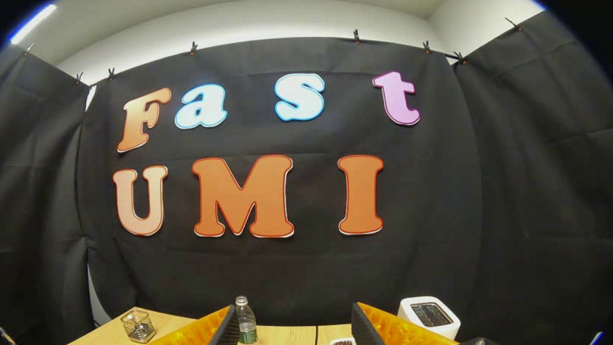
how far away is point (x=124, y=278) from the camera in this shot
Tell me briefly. Around 77.7 cm.
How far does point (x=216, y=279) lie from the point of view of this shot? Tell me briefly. Close to 76.5 cm.
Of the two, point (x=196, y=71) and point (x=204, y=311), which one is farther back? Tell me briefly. Point (x=196, y=71) is further.
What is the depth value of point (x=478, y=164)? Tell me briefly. I'd estimate 86.8 cm.
